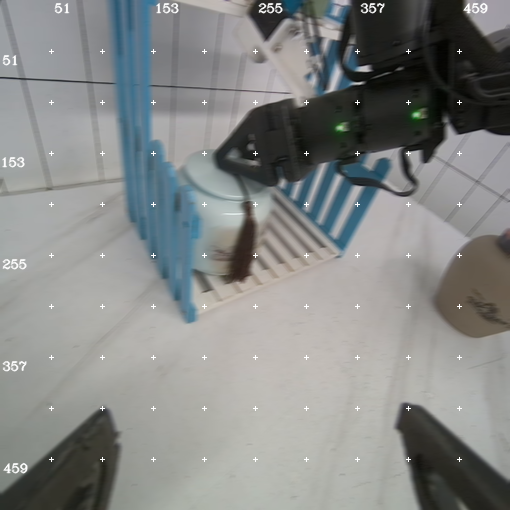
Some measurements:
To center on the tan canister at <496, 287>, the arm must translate right.
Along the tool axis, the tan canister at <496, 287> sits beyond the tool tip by 25.6 cm.
